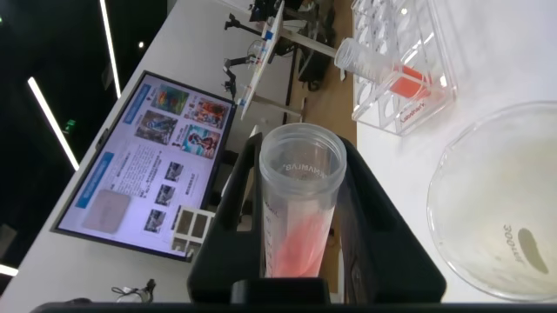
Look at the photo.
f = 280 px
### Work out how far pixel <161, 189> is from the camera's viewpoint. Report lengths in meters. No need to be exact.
about 2.75 m

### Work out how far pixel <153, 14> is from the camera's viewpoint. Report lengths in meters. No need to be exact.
about 4.96 m

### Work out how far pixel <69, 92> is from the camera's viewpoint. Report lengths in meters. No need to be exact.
about 4.18 m

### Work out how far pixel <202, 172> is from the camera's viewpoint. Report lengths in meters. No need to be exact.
about 2.97 m

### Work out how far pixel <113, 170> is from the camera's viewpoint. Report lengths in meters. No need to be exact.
about 2.69 m

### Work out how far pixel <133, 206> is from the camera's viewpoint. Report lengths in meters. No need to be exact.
about 2.60 m

